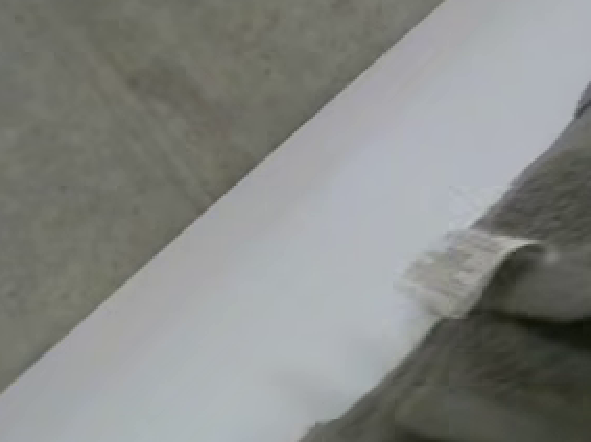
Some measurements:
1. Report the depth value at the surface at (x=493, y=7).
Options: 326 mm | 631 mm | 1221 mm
631 mm
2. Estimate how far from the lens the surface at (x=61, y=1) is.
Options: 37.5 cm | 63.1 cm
63.1 cm
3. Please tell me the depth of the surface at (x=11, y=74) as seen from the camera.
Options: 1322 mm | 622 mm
622 mm
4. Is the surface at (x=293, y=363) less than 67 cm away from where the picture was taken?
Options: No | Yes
Yes
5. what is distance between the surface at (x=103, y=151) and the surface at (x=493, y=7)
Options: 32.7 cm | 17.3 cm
32.7 cm
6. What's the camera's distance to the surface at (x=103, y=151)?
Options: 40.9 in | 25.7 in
25.7 in
